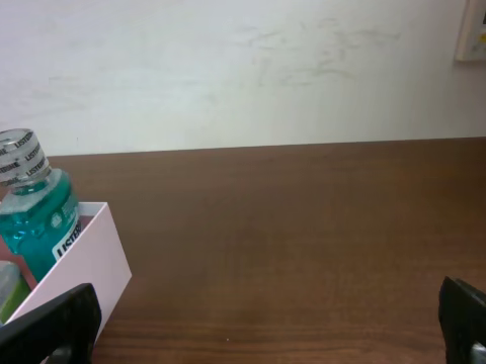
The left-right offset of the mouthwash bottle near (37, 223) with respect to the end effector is 0.151 m left.
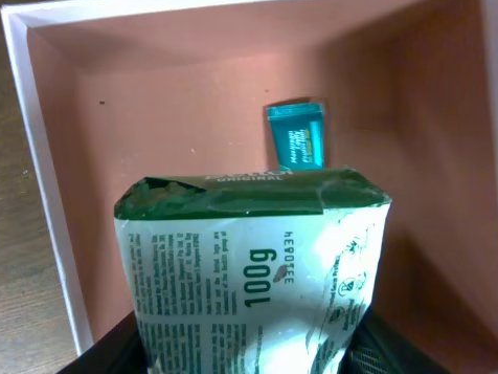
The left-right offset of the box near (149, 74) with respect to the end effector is 0.064 m left.
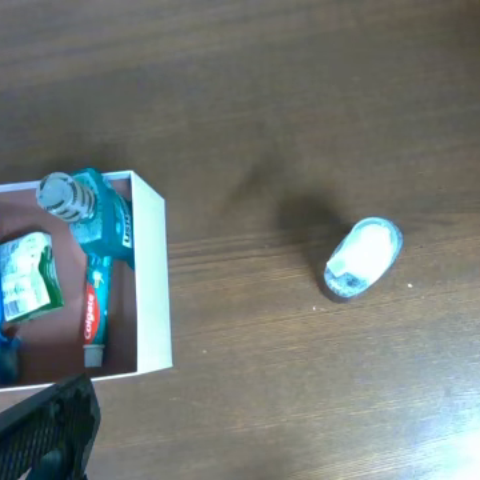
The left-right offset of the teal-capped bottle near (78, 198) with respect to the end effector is 0.172 m left.
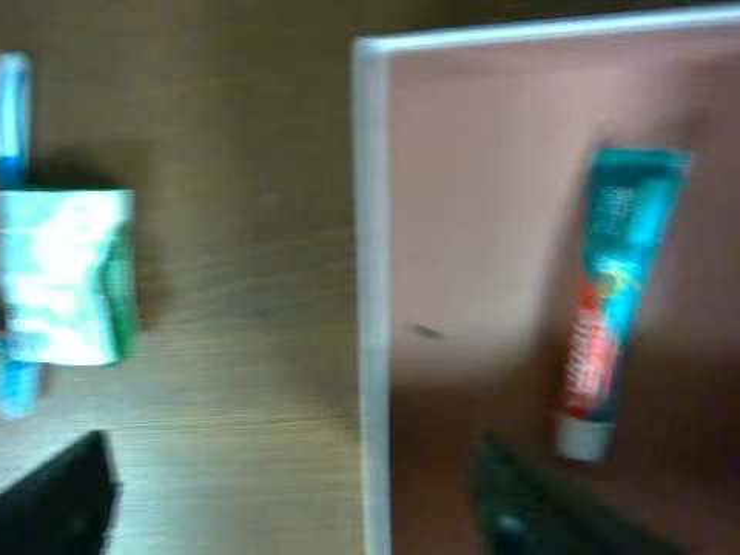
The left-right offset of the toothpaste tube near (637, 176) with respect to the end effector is 0.147 m right.
